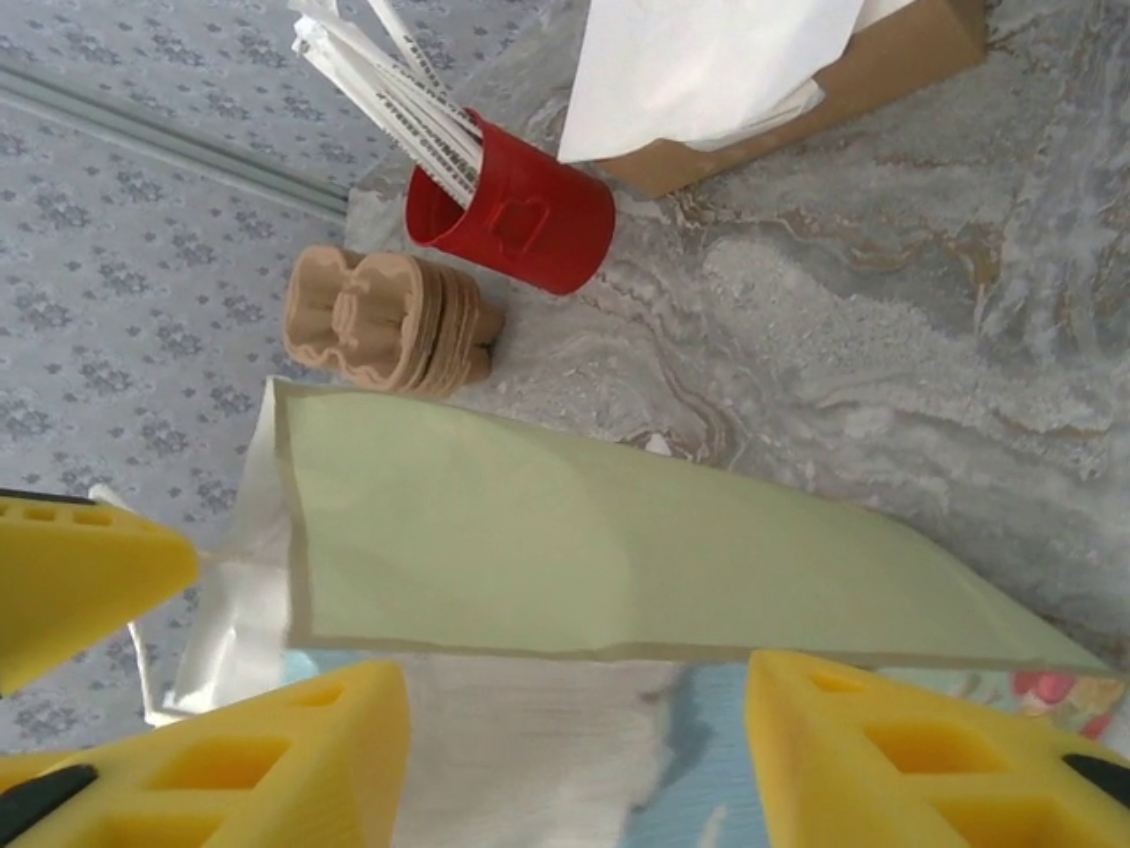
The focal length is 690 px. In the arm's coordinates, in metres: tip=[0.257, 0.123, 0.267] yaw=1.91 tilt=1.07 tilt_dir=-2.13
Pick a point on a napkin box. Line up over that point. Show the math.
Napkin box: pixel (931, 39)
Spot straight below the gripper: (936, 663)
Gap right in the image: about 0.005 m
Gap up in the image: about 0.259 m
Image right, in the arm's axes = (cos(yaw), sin(yaw)) = (cos(1.91), sin(1.91)) = (-0.333, 0.943)
Image up, in the arm's axes = (-sin(yaw), cos(yaw)) = (-0.943, -0.333)
Move = gap right * image right + gap up * image up = 0.005 * (-0.333, 0.943) + 0.259 * (-0.943, -0.333) = (-0.246, -0.082) m
Target = tip + move = (0.257, 0.123) + (-0.246, -0.082) = (0.011, 0.041) m
Distance to move = sqrt((-0.246)^2 + (-0.082)^2) = 0.259 m
Already lined up (within 0.02 m)? 0.259 >= 0.02, so no
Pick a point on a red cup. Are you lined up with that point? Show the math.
Red cup: pixel (539, 219)
Spot straight below the gripper: (936, 663)
Gap right in the image: about -0.225 m
Gap up in the image: about 0.270 m
Image right, in the arm's axes = (cos(yaw), sin(yaw)) = (cos(1.91), sin(1.91)) = (-0.333, 0.943)
Image up, in the arm's axes = (-sin(yaw), cos(yaw)) = (-0.943, -0.333)
Move = gap right * image right + gap up * image up = -0.225 * (-0.333, 0.943) + 0.270 * (-0.943, -0.333) = (-0.180, -0.302) m
Target = tip + move = (0.257, 0.123) + (-0.180, -0.302) = (0.077, -0.179) m
Distance to move = sqrt((-0.180)^2 + (-0.302)^2) = 0.352 m
Lined up (within 0.02 m)? 0.352 >= 0.02, so no
